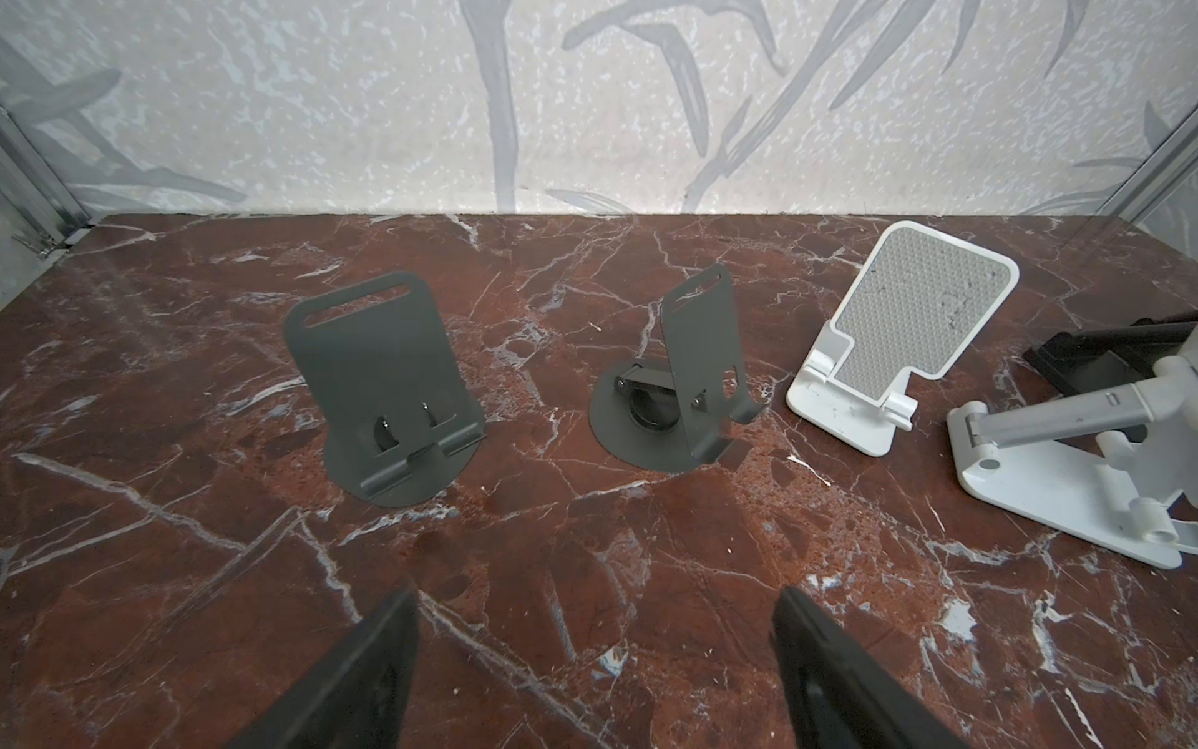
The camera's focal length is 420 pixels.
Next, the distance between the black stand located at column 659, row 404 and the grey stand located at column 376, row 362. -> 16.0 centimetres
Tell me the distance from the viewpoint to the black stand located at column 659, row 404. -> 26.5 centimetres
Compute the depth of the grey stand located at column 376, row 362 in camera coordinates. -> 18.3 centimetres
